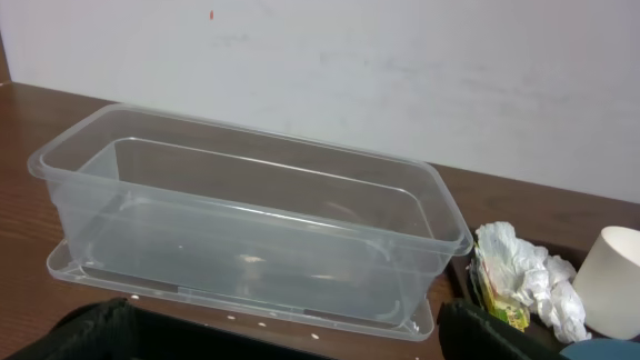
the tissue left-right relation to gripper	right
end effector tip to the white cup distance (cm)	35.7
